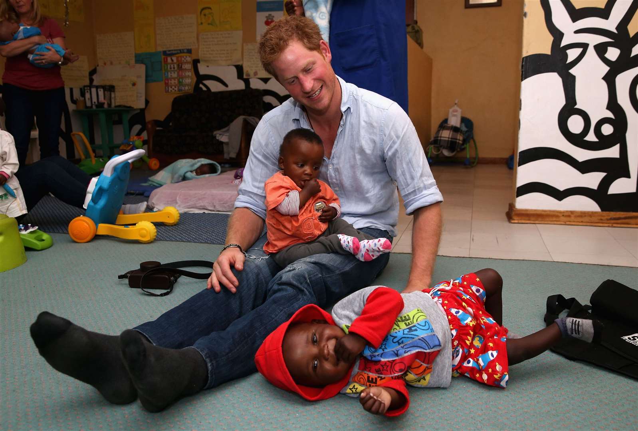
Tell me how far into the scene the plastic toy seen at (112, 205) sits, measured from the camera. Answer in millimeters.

2560

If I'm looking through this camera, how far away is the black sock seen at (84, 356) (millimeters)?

1215

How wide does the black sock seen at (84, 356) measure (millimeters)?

97

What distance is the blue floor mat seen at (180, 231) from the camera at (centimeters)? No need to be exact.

267

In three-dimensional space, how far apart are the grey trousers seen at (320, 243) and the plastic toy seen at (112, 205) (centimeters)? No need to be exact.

120

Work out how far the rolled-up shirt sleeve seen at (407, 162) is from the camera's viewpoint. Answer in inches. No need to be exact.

68

